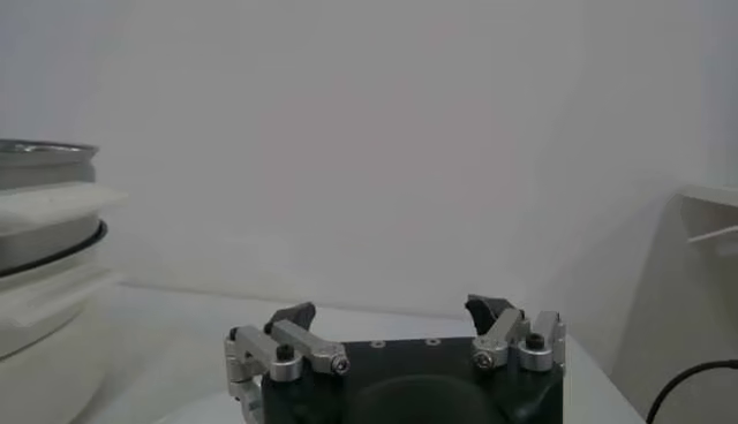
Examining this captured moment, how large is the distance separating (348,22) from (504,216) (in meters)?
0.336

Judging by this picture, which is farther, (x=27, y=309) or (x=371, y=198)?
(x=371, y=198)

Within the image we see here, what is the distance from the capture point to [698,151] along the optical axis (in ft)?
1.628

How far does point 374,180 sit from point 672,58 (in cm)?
41.0

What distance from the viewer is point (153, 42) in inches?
20.38

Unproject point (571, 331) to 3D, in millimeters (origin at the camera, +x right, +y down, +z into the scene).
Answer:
(299, 168, 566)

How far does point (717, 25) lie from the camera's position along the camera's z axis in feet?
1.524

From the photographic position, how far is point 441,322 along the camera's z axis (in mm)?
553

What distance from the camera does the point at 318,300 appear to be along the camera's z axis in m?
0.582

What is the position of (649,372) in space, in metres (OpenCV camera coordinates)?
(0.415, 0.230, 0.562)

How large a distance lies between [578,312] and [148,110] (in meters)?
0.688

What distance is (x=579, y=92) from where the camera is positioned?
0.492 meters

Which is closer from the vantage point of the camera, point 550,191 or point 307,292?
point 550,191

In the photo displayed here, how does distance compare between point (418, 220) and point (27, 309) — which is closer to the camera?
point (27, 309)

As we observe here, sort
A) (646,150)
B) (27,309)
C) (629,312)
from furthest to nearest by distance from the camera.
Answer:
(629,312)
(646,150)
(27,309)

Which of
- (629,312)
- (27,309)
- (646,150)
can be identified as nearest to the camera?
(27,309)

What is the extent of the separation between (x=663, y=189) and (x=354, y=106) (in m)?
0.434

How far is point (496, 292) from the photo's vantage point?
1.837 feet

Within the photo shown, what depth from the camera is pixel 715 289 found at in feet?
1.679

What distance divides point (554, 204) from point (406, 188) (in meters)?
0.206

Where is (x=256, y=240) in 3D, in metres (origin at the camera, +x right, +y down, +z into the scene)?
(-0.173, 0.031, 0.568)

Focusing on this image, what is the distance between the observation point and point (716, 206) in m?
0.478

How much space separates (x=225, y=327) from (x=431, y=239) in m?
0.303
